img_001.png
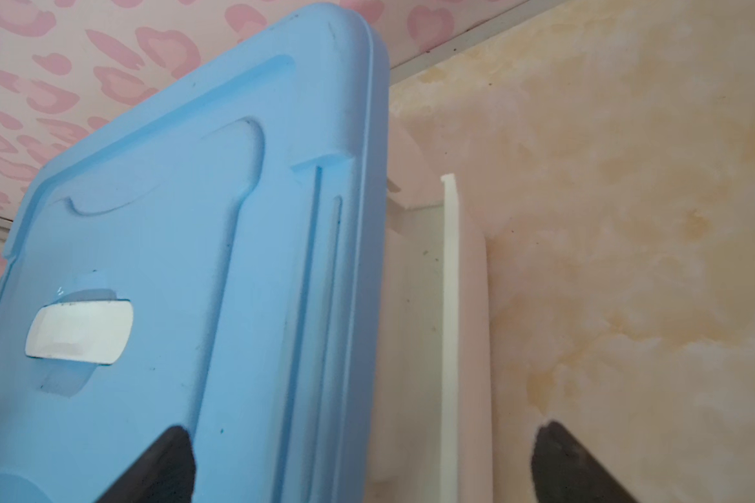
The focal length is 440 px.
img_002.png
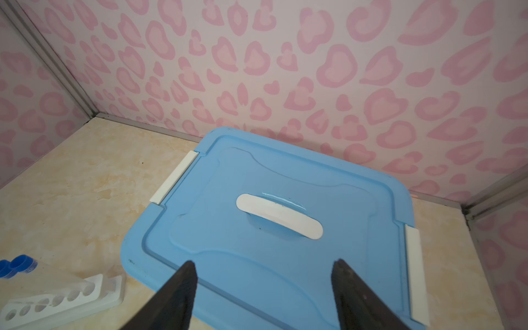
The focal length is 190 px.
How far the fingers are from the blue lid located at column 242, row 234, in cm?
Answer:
13.6 cm.
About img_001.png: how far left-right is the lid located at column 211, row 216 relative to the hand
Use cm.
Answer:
5.4 cm to the left.
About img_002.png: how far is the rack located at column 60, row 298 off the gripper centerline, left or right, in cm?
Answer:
32.5 cm to the left.
